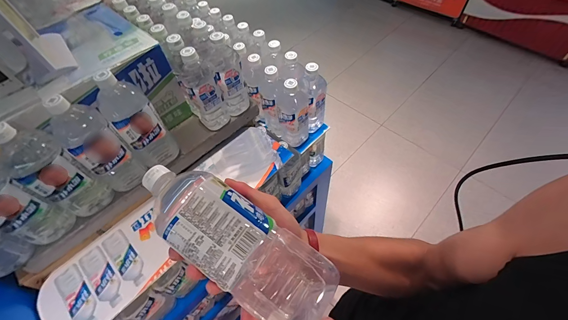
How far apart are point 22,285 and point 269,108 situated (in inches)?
25.20

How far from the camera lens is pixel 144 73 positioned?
21.54 inches

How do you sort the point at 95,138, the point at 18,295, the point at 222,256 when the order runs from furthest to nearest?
1. the point at 18,295
2. the point at 95,138
3. the point at 222,256

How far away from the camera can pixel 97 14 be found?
608mm

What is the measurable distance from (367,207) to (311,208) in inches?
30.60

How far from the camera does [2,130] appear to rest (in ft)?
1.296

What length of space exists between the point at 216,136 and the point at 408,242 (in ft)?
1.576

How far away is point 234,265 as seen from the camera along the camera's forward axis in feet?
0.770

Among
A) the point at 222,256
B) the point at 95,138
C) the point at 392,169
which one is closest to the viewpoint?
the point at 222,256

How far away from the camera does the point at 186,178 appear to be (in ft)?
0.913

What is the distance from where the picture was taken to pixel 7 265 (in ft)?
1.632

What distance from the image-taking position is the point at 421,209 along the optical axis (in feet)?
5.875

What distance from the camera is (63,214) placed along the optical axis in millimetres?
516

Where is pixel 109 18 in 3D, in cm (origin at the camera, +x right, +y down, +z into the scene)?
(-38.9, -31.5, 59.4)

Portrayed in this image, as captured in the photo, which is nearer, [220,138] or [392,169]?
[220,138]

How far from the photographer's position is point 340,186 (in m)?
1.888

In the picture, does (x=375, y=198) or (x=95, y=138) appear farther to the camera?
(x=375, y=198)

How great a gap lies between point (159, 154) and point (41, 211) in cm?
21.8

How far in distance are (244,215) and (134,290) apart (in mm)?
434

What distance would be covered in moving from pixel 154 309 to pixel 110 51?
57.4 centimetres

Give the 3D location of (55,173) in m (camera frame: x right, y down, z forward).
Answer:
(-0.383, 0.023, 0.446)

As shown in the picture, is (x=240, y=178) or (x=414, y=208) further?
(x=414, y=208)

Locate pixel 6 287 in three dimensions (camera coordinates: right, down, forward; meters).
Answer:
(-0.524, 0.240, 0.504)
